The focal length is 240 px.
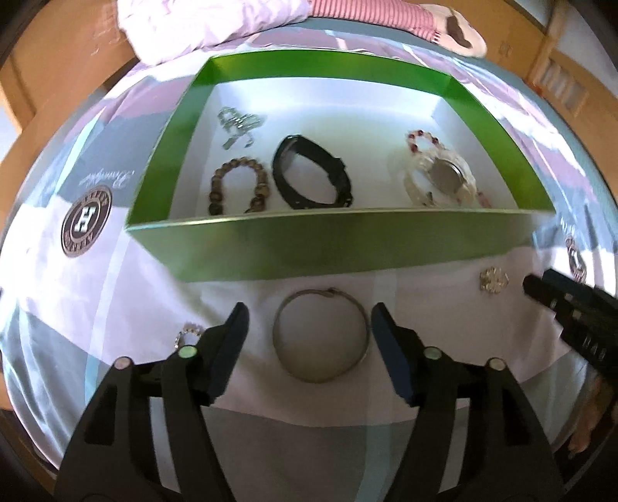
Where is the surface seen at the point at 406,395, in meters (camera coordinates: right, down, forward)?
(0.034, 0.052, 0.065)

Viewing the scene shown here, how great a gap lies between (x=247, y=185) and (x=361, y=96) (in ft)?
0.564

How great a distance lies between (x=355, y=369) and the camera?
127 mm

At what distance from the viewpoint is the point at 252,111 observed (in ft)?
0.752

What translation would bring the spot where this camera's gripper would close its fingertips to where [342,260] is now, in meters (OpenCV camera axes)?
(0.019, -0.026, 0.002)

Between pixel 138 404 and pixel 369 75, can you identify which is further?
pixel 369 75

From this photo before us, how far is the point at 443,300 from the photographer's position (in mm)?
149

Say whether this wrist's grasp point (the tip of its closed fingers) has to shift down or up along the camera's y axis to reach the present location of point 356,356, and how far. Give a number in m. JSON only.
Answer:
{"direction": "down", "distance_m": 0.033}

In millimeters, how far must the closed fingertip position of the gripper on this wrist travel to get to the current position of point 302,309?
13

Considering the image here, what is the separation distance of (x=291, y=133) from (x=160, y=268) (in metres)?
0.168

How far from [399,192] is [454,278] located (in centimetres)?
8.4

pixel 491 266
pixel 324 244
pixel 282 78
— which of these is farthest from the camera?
pixel 282 78

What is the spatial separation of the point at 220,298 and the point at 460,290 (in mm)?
172

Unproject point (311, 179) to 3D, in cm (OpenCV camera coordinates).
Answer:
(0.2, -5.3, 18.7)

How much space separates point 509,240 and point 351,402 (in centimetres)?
16.7

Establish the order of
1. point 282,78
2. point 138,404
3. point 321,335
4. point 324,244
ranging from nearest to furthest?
point 138,404
point 324,244
point 321,335
point 282,78

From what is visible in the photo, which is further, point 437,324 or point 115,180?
point 115,180

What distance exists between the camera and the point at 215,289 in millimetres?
144

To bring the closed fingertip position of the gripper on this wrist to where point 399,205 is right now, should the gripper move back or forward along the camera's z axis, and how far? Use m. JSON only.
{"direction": "forward", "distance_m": 0.051}

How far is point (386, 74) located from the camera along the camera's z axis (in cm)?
20.3

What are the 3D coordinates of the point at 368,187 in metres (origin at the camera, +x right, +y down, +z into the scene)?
(0.049, -0.048, 0.187)

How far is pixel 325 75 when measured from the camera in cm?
20.6

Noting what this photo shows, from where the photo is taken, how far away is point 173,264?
0.379ft

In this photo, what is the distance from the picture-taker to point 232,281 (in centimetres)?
14.6

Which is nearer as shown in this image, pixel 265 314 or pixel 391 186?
pixel 265 314

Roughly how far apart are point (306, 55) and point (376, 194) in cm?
15.9

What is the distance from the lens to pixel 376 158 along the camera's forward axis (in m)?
0.204
